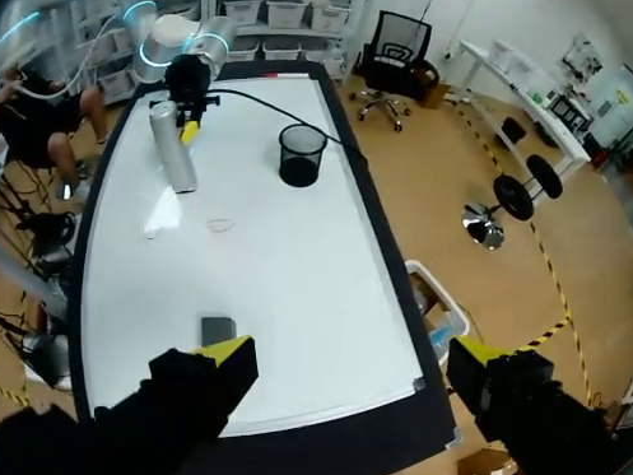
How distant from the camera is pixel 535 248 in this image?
155.6cm

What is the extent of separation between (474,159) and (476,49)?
1.192m

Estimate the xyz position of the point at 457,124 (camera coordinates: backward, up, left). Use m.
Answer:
(-2.185, 1.124, -1.344)

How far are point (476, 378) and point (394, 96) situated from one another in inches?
102.77

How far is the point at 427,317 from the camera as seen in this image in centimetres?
93.4

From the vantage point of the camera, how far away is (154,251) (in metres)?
0.424

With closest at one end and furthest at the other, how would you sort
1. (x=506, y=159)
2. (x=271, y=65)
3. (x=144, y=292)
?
(x=144, y=292) < (x=271, y=65) < (x=506, y=159)

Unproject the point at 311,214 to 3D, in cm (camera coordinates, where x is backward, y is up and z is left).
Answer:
(-50.1, 4.3, 1.0)

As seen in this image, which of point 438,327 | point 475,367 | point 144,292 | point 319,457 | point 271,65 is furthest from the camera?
point 438,327

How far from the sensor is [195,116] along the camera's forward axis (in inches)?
15.77

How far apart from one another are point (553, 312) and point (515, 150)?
1457 mm

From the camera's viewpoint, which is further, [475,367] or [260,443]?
[260,443]

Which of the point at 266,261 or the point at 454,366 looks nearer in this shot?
the point at 454,366

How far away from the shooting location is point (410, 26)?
1.450 m

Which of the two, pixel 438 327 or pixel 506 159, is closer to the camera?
pixel 438 327

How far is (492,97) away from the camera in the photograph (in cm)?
274.9

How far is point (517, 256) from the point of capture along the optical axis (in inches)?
58.76

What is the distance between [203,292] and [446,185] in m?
1.774

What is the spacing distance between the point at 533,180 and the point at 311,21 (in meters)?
2.027

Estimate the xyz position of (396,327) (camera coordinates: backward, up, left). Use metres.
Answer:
(-0.411, -0.150, -0.130)

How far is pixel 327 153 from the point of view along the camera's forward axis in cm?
59.1

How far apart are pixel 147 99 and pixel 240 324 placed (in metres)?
0.747

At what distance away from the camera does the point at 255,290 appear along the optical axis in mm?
417
